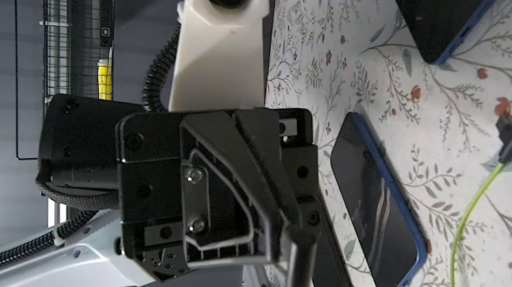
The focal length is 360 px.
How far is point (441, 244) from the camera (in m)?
0.24
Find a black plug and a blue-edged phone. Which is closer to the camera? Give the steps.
Black plug: pixel (511, 134), depth ~ 18.4 cm
Blue-edged phone: pixel (392, 239), depth ~ 27.6 cm
Depths: 18.4 < 27.6
Closer: black plug
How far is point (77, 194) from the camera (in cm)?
21.5
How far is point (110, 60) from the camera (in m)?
0.54
